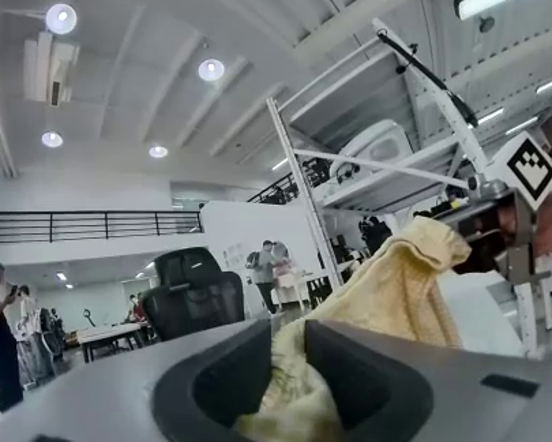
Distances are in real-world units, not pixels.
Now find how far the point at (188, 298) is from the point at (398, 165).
1.01 m

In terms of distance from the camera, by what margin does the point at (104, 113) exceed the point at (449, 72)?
2.51 m

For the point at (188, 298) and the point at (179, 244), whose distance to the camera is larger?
the point at (179, 244)

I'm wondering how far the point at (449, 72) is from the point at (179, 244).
7.70 m

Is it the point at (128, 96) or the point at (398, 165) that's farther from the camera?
the point at (128, 96)

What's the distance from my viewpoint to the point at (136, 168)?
6.00 m

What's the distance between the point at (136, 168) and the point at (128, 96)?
2.41 m

